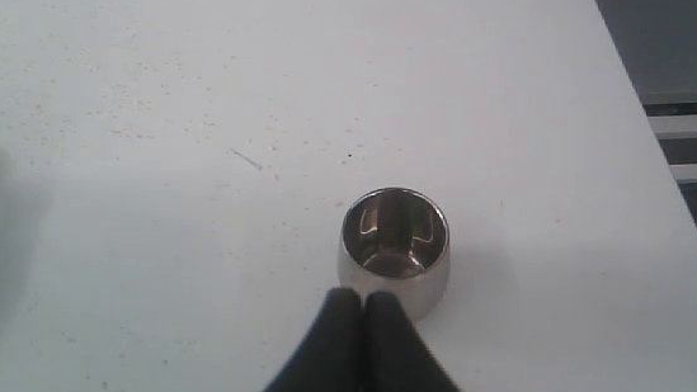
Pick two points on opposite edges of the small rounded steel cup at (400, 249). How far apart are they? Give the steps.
Physical span ≈ 7.4 cm
Edge pixels: (343, 222), (448, 272)
Span in the image = √((448 − 343)² + (272 − 222)²) = 116 px
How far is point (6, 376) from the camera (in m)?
0.41
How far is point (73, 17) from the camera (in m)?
0.65
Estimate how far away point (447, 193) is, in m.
0.49
